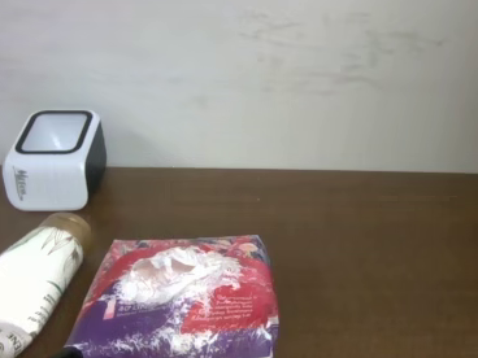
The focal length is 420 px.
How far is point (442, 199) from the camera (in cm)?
57.1
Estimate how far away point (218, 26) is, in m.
0.53
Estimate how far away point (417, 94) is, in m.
0.59
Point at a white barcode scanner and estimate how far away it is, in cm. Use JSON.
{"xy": [55, 161], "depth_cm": 47.3}
